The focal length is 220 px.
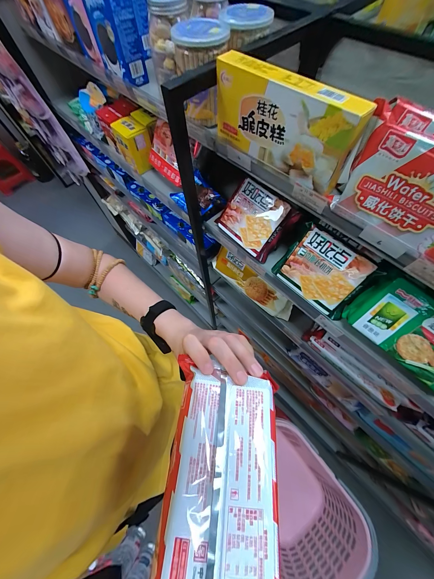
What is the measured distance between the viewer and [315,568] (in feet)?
2.039

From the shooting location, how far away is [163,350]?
43.2 cm

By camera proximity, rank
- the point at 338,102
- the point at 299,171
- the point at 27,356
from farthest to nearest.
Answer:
the point at 299,171 > the point at 338,102 > the point at 27,356

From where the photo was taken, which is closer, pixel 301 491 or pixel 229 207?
pixel 229 207

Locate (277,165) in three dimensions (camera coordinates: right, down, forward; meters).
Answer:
(0.091, -0.188, 0.332)

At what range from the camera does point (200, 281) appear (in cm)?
104.0

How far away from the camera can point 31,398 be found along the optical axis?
0.199 m

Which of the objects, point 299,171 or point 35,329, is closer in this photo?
point 35,329

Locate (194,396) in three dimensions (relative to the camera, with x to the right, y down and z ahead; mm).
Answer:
(-24, 112, 231)

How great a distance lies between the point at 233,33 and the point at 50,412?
0.561m

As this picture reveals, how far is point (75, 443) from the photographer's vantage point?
225 millimetres

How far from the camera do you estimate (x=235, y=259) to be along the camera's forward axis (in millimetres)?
592

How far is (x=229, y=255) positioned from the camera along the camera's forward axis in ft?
1.978

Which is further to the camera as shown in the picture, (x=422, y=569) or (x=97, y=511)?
(x=422, y=569)

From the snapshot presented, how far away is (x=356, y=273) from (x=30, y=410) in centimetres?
44.7

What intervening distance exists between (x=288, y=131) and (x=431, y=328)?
348 mm

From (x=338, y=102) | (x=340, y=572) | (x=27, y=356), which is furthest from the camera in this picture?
(x=340, y=572)

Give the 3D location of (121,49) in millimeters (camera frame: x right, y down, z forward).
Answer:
(-181, -454, 417)

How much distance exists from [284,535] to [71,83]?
5.796 feet

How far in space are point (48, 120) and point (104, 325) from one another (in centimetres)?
95.3

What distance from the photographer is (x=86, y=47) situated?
487mm

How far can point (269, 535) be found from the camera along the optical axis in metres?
0.181

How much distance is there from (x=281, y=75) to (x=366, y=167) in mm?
152
